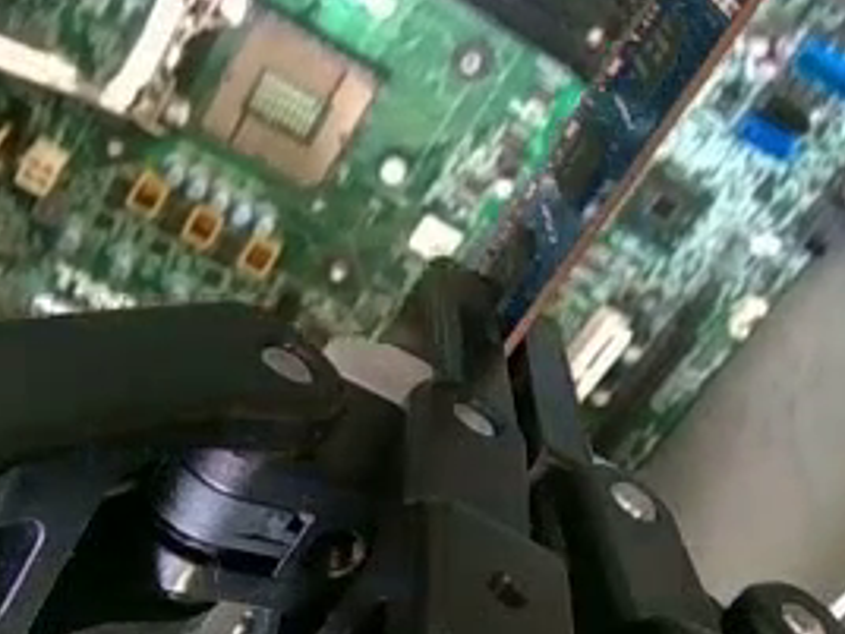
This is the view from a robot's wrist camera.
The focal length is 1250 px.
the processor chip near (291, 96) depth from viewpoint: 13.9 inches
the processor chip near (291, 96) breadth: 1.6 inches
